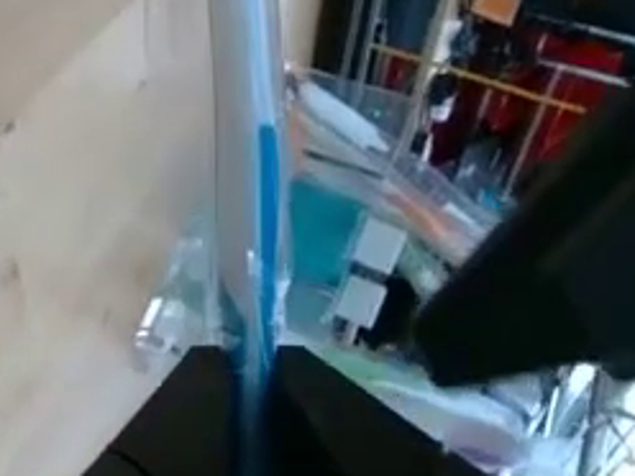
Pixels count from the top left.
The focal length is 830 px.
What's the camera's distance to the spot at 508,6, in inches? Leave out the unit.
94.0
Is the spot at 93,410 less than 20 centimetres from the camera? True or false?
false
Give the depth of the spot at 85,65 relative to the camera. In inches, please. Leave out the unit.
9.6
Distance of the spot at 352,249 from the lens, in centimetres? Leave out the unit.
40.8
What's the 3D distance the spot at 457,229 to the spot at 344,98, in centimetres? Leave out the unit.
9.2
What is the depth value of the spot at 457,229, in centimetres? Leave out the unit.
43.1
